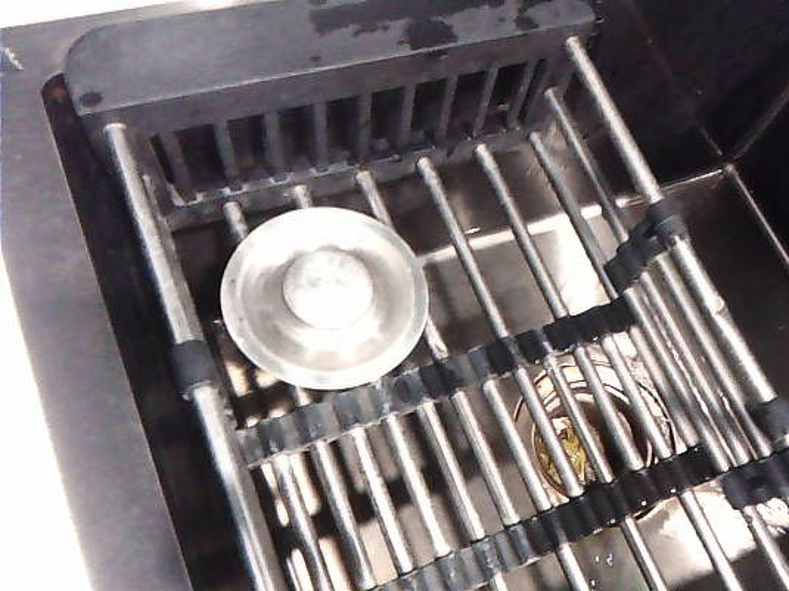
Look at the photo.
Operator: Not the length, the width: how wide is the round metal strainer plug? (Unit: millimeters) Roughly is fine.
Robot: 86
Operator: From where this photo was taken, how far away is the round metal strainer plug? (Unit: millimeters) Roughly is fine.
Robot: 283
